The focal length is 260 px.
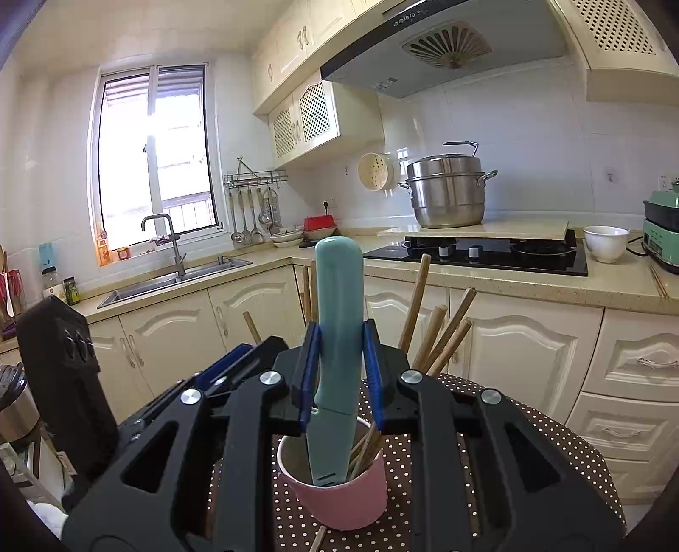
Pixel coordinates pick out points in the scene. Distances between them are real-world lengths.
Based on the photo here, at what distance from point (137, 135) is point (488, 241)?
6.576ft

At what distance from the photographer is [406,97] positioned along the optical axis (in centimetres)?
117.9

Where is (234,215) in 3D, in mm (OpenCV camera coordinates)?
(-713, -325, 1623)

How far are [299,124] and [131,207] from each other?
1.174 meters

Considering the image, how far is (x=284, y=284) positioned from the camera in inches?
49.87

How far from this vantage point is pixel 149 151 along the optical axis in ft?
4.098

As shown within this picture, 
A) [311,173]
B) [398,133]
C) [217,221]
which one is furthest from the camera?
[311,173]

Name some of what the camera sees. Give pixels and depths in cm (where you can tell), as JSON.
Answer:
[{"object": "teal knife", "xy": [338, 323], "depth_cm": 12.1}, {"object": "black hob", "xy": [488, 251], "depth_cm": 73.2}, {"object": "sink", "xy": [175, 279]}, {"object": "white bowl", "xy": [605, 242]}, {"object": "pink cup", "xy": [340, 497]}]

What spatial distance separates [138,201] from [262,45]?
1.365m

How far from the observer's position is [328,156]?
158.6 cm

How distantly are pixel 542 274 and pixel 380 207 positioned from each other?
44.73 inches

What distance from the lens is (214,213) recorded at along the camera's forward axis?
5.163 feet

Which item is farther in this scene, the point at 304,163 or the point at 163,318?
the point at 304,163

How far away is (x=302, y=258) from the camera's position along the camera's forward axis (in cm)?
118.5

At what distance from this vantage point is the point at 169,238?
1.250 m

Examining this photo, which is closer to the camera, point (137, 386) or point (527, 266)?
point (527, 266)

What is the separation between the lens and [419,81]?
0.929 metres

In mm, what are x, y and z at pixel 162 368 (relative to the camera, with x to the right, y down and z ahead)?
(-764, 442, 866)
